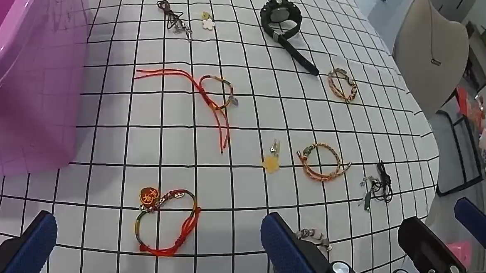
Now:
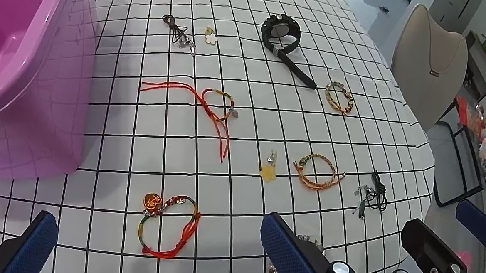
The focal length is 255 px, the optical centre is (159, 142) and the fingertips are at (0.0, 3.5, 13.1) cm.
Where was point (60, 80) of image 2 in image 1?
[48, 71]
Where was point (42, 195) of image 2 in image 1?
[34, 192]
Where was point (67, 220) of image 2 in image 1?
[61, 218]
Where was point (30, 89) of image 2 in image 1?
[13, 79]
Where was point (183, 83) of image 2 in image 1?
[180, 70]
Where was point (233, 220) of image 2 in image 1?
[235, 214]
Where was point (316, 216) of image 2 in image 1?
[321, 208]
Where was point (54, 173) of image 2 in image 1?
[45, 168]
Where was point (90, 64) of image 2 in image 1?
[81, 53]
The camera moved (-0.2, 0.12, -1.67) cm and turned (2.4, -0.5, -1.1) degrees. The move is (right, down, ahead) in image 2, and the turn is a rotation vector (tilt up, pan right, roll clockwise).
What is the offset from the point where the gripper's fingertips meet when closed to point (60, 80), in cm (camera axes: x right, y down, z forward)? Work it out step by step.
Same point in image 1: (48, 71)
Lens distortion: too large to triangulate
Depth ~ 20.6 cm
Right of the camera ~ -8.7 cm
Down from the camera ~ -5.4 cm
From the fingertips = (right, down, depth) - fingertips = (-8.7, -5.4, 20.6) - (0.0, 3.5, 13.1) = (-8.7, -8.9, 7.5) cm
Would closing now pinch that exact spot? no
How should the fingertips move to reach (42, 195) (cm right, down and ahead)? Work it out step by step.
Same point in image 1: (34, 192)
Lens distortion: too large to triangulate
Depth ~ 28.2 cm
Right of the camera ~ -14.2 cm
Down from the camera ~ 6.5 cm
From the fingertips = (right, down, depth) - fingertips = (-14.2, 6.5, 28.2) - (0.0, 3.5, 13.1) = (-14.2, 3.0, 15.1) cm
Would closing now pinch that exact spot? no
